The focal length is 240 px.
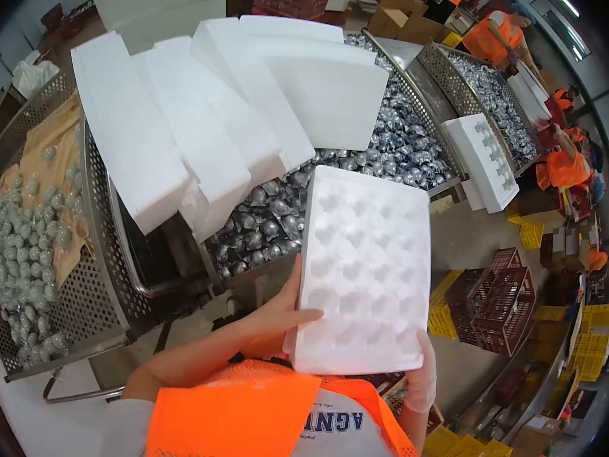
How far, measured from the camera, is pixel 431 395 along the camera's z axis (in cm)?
32.9

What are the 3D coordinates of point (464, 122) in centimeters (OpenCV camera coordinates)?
(60.1, -39.8, 65.5)

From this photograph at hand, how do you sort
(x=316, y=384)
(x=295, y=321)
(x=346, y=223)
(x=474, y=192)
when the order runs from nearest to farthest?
(x=316, y=384), (x=295, y=321), (x=346, y=223), (x=474, y=192)

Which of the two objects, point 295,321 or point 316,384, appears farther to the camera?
point 295,321

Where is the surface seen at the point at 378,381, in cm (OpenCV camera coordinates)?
(27.9, 56.2, 70.0)

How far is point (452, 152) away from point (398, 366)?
77.2 centimetres

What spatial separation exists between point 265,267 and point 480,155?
0.840 m

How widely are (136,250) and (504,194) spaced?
1.244m

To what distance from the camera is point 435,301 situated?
1389 mm

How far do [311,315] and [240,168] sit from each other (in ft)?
0.811

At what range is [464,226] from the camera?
1.805 meters

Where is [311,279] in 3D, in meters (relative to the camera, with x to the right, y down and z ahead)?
(0.011, 0.084, 0.379)

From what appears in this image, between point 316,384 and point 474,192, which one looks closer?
point 316,384

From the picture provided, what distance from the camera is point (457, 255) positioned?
1.727 meters

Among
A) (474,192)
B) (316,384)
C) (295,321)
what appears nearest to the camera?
(316,384)

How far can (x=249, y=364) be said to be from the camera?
0.326 m

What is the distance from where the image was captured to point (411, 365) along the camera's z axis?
35.5 cm

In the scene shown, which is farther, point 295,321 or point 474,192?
point 474,192

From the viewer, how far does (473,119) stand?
0.680 meters

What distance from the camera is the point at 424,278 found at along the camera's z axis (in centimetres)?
41.8

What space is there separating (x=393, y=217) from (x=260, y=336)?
34.6 centimetres

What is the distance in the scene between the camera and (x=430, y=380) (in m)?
0.341

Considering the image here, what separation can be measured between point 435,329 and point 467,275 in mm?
455
